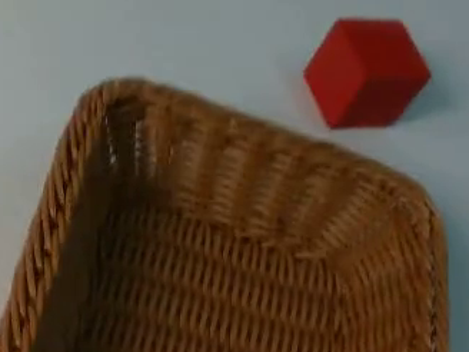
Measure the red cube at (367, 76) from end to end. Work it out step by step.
True size ≈ 7.4 cm
Edge pixels: (339, 20), (391, 123)
Size in pixels = √((391 − 339)² + (123 − 20)²) = 115 px
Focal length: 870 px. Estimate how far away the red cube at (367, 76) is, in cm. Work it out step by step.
Distance from the camera = focal length × true size ÷ size in pixels = 870 × 7.4 ÷ 115 = 56.0 cm
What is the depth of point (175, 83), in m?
0.537
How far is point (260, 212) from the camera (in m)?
0.463
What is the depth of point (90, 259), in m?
0.427
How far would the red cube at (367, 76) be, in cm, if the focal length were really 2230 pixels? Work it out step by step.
Distance from the camera = focal length × true size ÷ size in pixels = 2230 × 7.4 ÷ 115 = 143.5 cm
